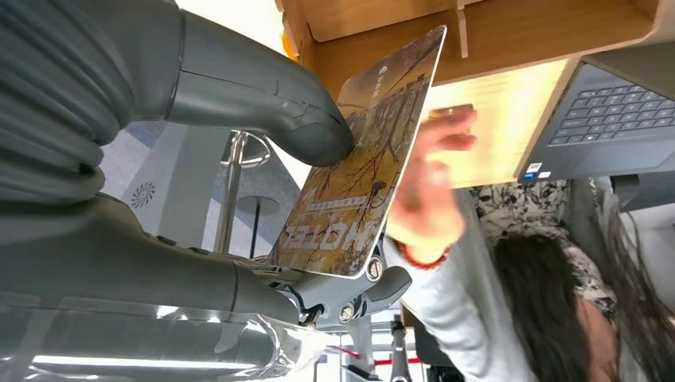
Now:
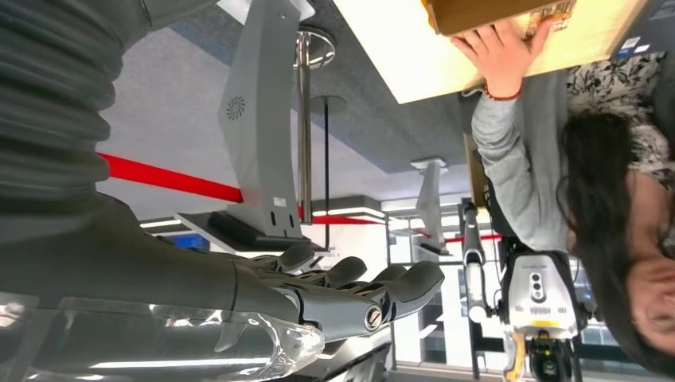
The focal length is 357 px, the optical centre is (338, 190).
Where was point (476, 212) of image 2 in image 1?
[404, 333]
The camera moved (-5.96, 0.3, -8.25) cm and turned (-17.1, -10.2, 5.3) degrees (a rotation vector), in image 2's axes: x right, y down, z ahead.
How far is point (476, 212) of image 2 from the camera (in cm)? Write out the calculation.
Same point in image 1: (404, 333)
Lens distortion: small
Corrected for the turn = (404, 333) rotated by (17.1, 10.2, -5.3) degrees = (474, 214)
Shift in x = 474 − 476 = -2 px, too small to triangulate
Estimated depth ≈ 239.2 cm
